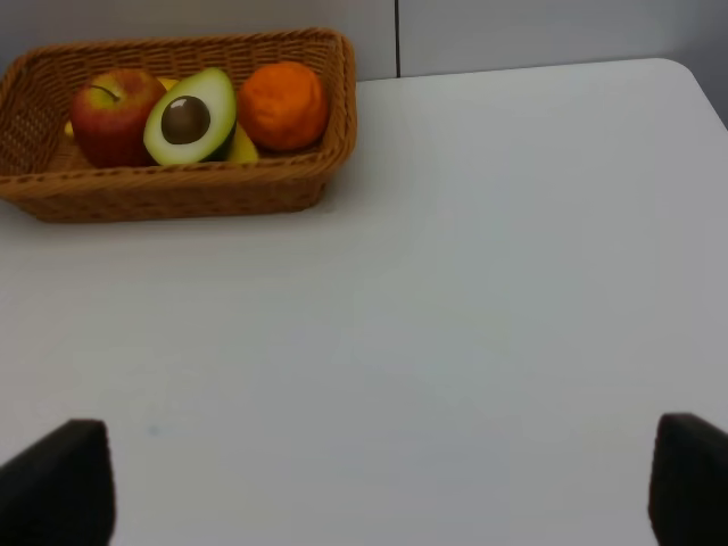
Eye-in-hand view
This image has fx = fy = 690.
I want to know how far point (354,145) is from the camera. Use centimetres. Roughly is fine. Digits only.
51
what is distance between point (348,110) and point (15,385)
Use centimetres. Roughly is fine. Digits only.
30
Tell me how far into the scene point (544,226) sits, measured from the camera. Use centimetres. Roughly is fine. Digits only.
54
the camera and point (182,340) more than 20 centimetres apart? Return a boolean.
true
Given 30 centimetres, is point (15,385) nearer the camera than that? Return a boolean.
false
